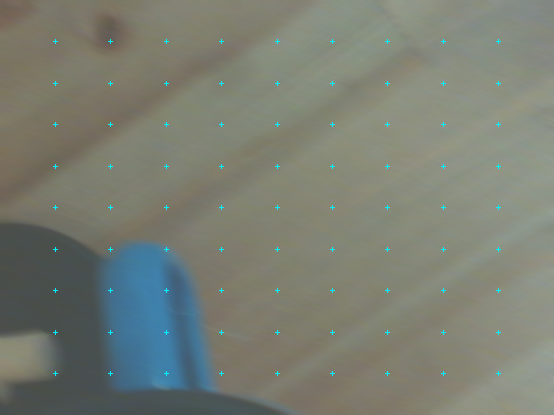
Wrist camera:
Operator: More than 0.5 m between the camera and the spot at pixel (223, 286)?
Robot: nope
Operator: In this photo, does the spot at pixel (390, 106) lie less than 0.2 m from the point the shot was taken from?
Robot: nope
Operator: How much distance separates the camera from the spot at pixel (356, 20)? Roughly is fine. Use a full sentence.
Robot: In camera coordinates, the spot at pixel (356, 20) has a depth of 0.41 m.
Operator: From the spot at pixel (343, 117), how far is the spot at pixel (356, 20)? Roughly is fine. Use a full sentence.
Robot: The distance separating the spot at pixel (343, 117) and the spot at pixel (356, 20) is roughly 0.05 m.
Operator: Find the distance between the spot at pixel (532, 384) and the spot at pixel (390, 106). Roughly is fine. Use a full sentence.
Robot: The estimated distance from the spot at pixel (390, 106) to the spot at pixel (532, 384) is 0.15 m.
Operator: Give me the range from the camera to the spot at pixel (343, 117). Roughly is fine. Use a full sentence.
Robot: The distance between the lens and the spot at pixel (343, 117) is 0.39 m.
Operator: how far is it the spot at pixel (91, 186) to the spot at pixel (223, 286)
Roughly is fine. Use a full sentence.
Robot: The distance from the spot at pixel (91, 186) to the spot at pixel (223, 286) is 0.08 m.
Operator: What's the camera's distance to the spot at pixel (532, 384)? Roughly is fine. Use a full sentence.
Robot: The camera is separated from the spot at pixel (532, 384) by 0.36 m.
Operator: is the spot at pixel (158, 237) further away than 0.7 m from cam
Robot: nope
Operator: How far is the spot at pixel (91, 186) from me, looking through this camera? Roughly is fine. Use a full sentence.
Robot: Along the camera's viewing axis, the spot at pixel (91, 186) is 0.39 m out.
